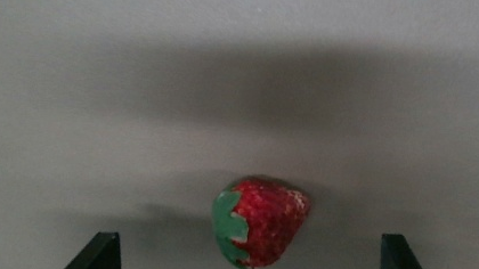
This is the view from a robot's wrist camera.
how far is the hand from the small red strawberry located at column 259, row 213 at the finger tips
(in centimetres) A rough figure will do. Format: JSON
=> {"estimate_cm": 2}
